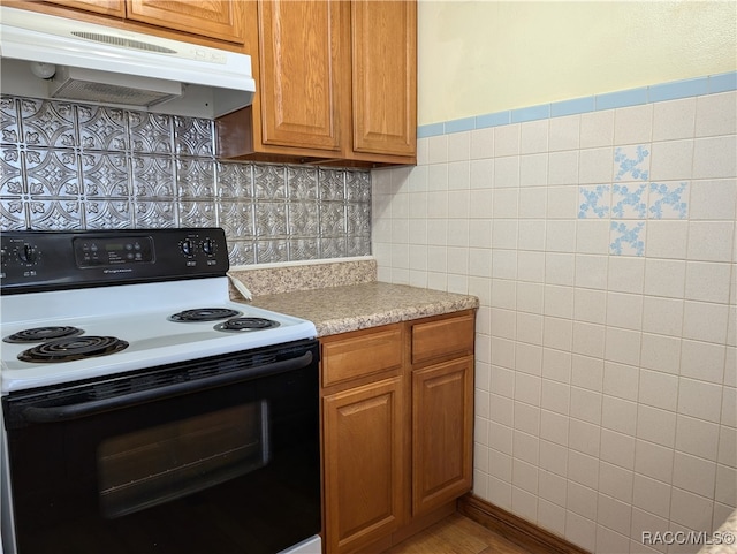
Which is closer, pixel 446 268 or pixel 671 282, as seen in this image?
pixel 671 282

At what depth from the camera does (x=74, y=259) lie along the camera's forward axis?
1.55 meters

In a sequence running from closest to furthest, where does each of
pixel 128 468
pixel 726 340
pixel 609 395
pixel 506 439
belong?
pixel 128 468, pixel 726 340, pixel 609 395, pixel 506 439

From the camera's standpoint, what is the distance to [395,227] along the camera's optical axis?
7.61 ft

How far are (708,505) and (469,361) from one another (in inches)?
33.6

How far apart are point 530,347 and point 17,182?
172 centimetres

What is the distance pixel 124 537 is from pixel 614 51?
186cm

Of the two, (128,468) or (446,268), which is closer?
(128,468)

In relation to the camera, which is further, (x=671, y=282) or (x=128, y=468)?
(x=671, y=282)

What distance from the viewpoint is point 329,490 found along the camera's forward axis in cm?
161

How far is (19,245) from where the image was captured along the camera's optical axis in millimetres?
1467

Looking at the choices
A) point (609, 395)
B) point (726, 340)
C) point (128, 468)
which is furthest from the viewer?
point (609, 395)

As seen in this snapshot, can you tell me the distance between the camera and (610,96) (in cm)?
159

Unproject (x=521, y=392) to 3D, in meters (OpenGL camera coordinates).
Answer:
(0.56, -0.42, -1.90)

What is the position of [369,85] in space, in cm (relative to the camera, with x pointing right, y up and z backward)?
(0, 73, -199)

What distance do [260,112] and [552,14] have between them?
101 centimetres

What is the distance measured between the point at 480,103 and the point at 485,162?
227 millimetres

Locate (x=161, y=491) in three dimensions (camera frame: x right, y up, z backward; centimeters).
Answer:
(-49, -51, -123)

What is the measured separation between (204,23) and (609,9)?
1225mm

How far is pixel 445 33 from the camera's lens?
2047 millimetres

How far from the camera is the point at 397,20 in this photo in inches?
81.2

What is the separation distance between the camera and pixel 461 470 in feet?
6.66

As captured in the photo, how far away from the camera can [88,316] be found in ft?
5.20
